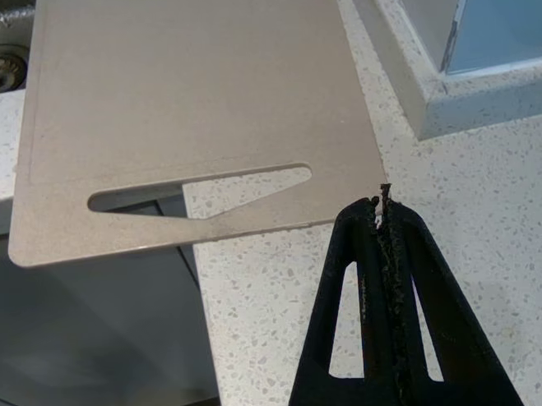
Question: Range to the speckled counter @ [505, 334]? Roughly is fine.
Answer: 29 cm

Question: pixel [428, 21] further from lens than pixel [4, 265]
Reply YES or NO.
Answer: NO

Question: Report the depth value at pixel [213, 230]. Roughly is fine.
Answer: 34 cm

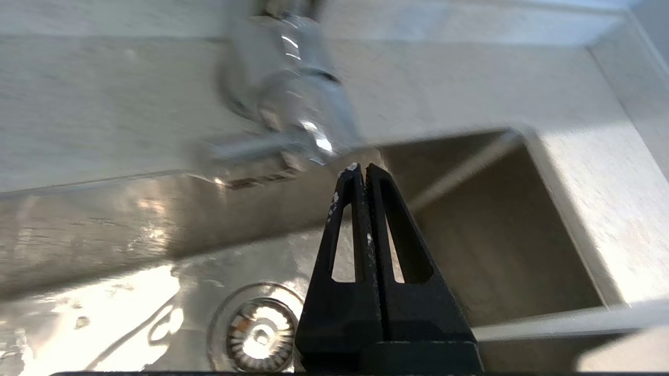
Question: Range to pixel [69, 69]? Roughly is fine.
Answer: 20 cm

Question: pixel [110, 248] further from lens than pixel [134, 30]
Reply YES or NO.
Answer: YES

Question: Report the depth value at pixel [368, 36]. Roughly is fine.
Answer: 29 cm

